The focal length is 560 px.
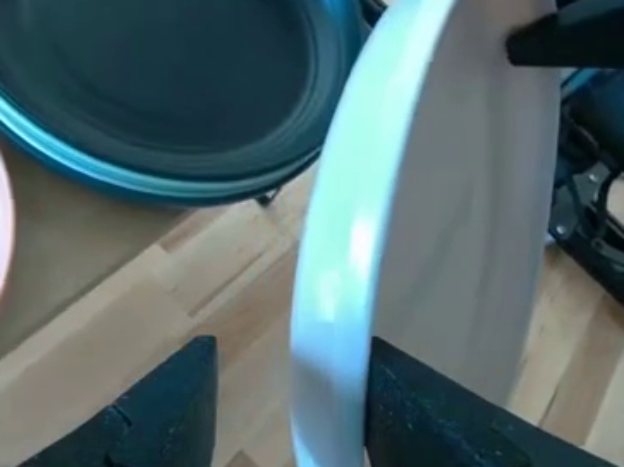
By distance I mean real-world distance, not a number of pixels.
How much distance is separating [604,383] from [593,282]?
11.3cm

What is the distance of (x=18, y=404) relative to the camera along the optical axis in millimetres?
318

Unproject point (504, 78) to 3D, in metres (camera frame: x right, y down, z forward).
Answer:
(0.068, -0.055, 0.212)

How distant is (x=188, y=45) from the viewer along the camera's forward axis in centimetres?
26.9

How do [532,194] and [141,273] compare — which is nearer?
[532,194]

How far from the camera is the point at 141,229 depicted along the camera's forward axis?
251mm

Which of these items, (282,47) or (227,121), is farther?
(282,47)

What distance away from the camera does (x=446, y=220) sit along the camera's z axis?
200mm

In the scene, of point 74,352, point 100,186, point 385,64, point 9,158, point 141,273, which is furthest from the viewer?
point 141,273

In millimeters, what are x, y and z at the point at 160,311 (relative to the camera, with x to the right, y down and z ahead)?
(-109, 56, 389)

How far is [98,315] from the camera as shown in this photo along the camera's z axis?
36.8cm

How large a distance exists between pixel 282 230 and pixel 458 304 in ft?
0.879

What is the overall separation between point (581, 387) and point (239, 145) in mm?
438

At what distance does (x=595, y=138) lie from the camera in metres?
0.531

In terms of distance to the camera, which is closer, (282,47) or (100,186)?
(100,186)

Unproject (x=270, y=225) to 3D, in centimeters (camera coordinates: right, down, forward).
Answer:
(-3.6, -0.6, 46.9)

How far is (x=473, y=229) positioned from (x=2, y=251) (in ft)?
0.590

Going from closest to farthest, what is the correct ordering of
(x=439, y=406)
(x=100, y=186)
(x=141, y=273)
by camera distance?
(x=439, y=406) → (x=100, y=186) → (x=141, y=273)

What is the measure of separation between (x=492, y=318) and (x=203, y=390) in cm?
18.4

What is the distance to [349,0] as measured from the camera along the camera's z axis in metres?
0.302

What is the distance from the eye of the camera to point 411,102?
0.105m

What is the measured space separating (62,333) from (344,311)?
1.017ft

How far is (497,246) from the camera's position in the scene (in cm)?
23.9
